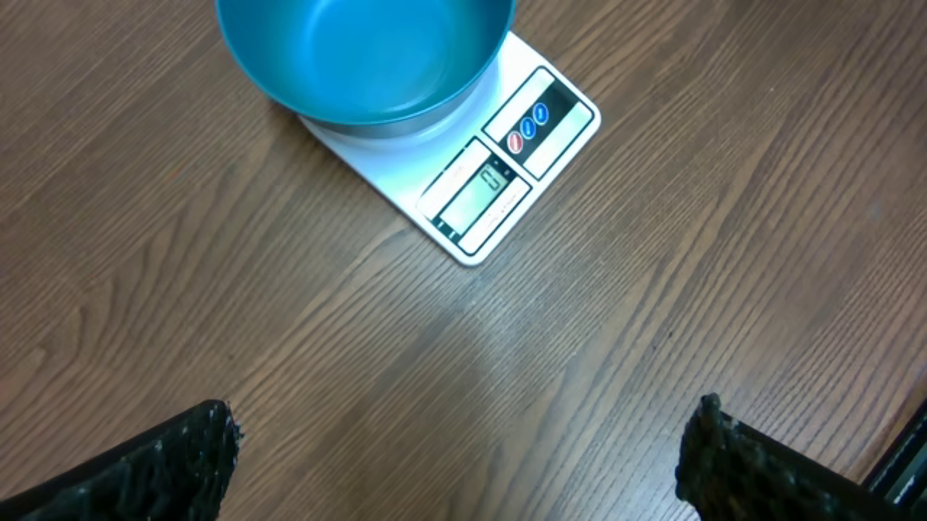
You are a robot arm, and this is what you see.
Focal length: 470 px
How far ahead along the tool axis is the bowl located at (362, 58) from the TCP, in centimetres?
The axial distance from the jaws to the bowl located at (362, 58) is 28 cm.
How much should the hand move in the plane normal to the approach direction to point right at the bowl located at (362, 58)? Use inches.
The in-plane displacement from the gripper axis to the bowl located at (362, 58) amounts to 3 in left and 2 in up.
